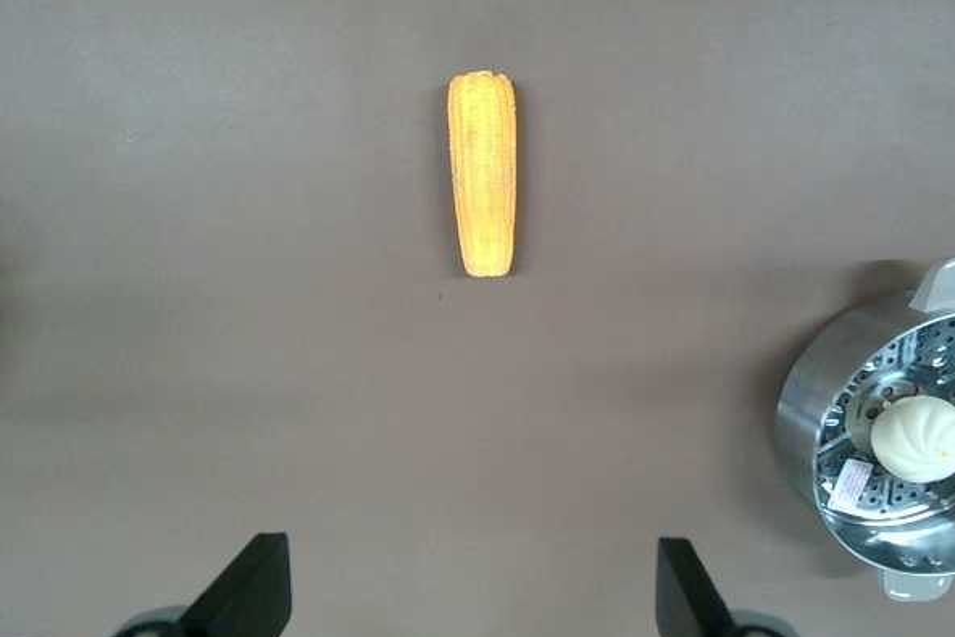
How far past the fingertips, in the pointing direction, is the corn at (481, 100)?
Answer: 12.4 inches along the approach axis.
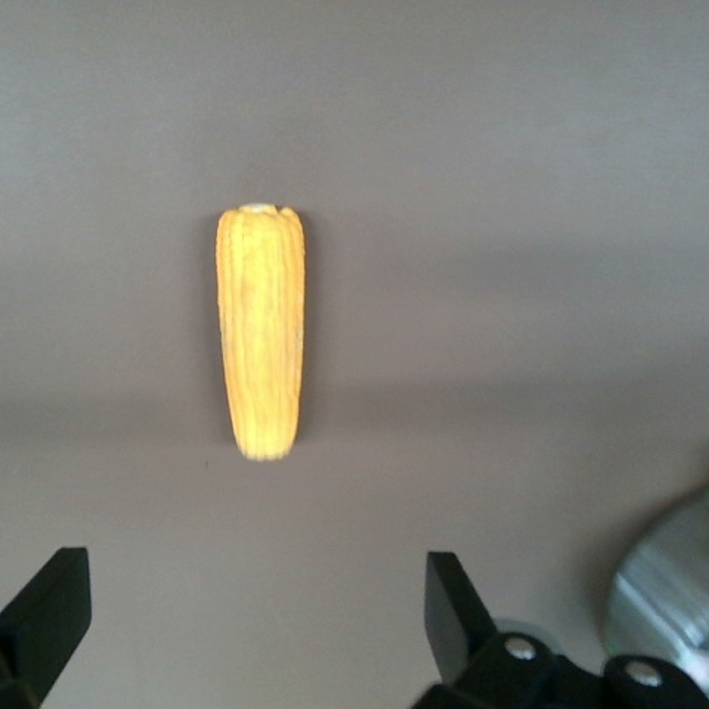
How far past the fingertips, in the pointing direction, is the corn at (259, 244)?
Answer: 6.4 inches along the approach axis.
